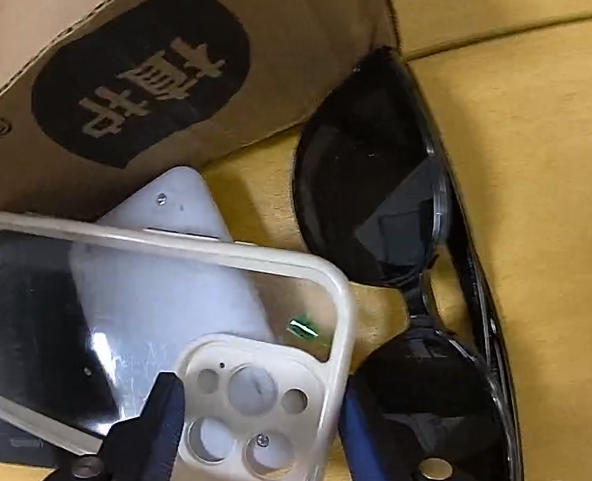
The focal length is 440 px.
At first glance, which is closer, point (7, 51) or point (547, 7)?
point (547, 7)

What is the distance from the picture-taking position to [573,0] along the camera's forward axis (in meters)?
0.096

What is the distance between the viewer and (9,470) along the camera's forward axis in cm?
16.9

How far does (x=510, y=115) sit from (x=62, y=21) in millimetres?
208

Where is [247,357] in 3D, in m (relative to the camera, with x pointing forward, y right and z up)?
(0.109, -0.012, -0.030)

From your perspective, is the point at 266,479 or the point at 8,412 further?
the point at 8,412

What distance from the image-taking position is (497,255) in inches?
3.91

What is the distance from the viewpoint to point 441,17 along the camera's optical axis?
11.2cm

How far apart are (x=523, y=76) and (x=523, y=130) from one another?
0.016 metres

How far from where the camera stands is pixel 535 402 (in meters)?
0.090

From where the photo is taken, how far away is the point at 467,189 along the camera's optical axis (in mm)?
105

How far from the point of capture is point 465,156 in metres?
0.106

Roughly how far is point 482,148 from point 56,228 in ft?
0.413

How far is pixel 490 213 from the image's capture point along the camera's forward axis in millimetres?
101

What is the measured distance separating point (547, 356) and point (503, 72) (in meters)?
0.074

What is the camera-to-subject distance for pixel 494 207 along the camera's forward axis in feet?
0.331

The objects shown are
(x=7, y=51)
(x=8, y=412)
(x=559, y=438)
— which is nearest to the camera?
(x=559, y=438)

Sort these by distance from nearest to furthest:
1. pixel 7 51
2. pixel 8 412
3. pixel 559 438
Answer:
pixel 559 438, pixel 8 412, pixel 7 51

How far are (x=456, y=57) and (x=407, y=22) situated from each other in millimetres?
19

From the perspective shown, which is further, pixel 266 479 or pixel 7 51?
pixel 7 51

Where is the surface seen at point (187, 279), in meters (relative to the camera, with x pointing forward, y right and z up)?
(0.118, -0.030, -0.011)

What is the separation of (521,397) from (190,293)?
0.092 meters

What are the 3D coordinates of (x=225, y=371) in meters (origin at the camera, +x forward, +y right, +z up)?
(0.110, -0.018, -0.034)
